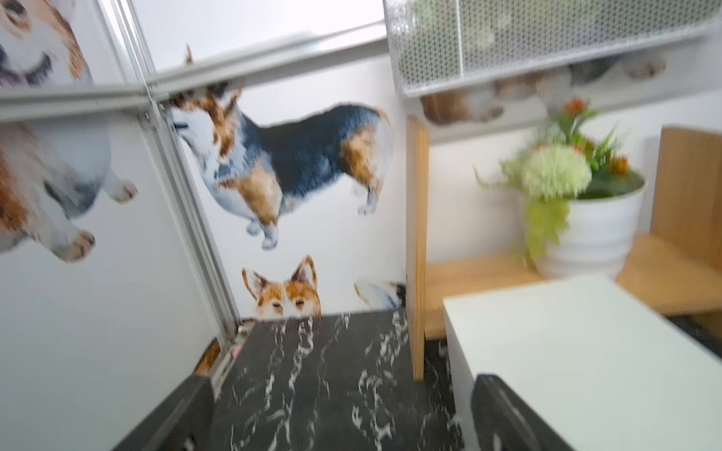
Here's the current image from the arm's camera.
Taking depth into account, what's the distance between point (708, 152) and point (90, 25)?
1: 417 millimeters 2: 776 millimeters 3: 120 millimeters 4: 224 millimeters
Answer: 2
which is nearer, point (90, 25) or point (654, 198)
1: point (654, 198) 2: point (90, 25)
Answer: 2
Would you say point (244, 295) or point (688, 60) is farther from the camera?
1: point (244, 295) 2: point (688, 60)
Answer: 1
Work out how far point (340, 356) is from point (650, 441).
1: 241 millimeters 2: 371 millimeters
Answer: 2
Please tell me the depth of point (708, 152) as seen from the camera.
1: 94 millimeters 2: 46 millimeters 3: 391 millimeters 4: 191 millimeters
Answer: 3
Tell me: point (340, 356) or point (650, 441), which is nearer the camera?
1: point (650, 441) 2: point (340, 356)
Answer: 1
